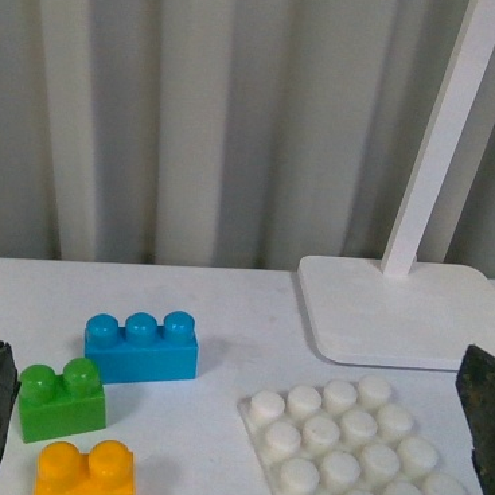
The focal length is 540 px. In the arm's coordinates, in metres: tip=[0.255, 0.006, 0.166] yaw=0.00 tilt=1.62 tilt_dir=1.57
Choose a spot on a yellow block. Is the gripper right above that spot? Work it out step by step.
Yellow block: at (84, 490)
Going straight down, the gripper lands: below the image
Gap right in the image ≈ -0.064 m
Gap up in the image ≈ 0.153 m
Image right, in the arm's axes = (cos(yaw), sin(yaw)) = (cos(0.00), sin(0.00)) = (1.000, 0.000)
Image up, in the arm's axes = (-sin(yaw), cos(yaw)) = (0.000, 1.000)
Move = gap right * image right + gap up * image up = -0.064 * (1.000, 0.000) + 0.153 * (0.000, 1.000) = (-0.064, 0.153) m
Target = tip + move = (0.255, 0.006) + (-0.064, 0.153) = (0.191, 0.159) m
Length of the move = sqrt((-0.064)^2 + 0.153^2) = 0.166 m
Lined up (within 0.02 m)? 0.166 >= 0.02, so no
